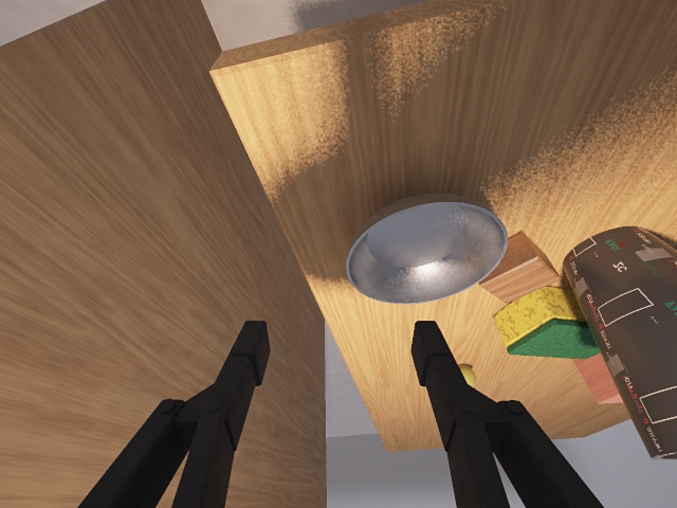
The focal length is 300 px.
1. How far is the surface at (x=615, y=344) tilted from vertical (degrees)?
About 8 deg.
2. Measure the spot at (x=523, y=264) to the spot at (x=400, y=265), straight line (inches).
About 3.0 inches.
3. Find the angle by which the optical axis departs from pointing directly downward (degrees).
About 49 deg.
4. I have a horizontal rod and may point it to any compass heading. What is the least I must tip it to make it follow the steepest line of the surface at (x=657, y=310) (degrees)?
About 82 deg.
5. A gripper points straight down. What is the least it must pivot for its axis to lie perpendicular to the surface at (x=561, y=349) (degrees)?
About 0 deg.
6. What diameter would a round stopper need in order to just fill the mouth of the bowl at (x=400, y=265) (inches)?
About 3.5 inches.
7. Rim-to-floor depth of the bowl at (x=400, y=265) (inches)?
About 0.8 inches.
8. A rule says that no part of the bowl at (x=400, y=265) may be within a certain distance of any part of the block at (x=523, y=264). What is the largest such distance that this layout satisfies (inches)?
About 0.5 inches.
